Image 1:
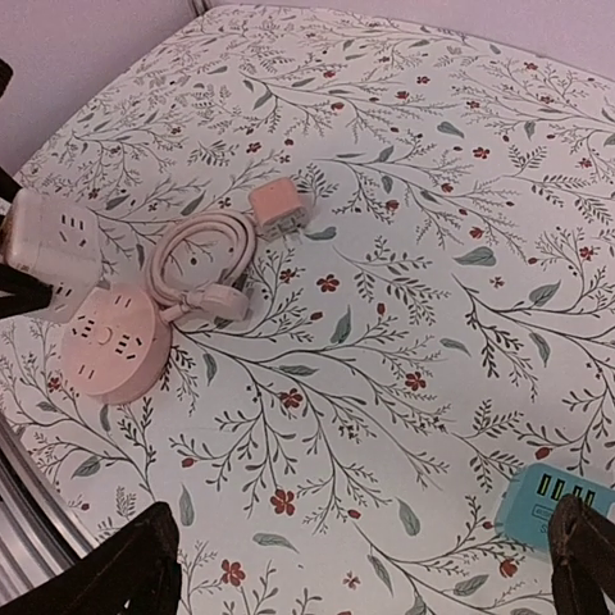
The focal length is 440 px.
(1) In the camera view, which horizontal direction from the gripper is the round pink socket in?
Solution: Left
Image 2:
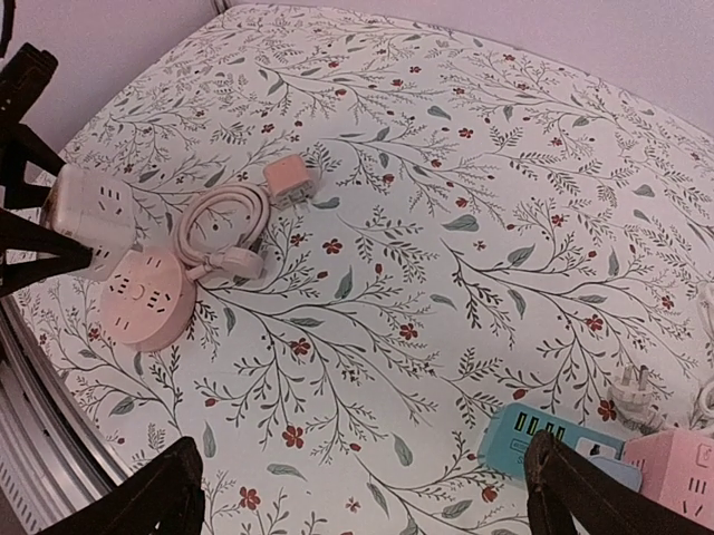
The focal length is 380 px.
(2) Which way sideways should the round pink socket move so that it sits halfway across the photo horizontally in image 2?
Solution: Right
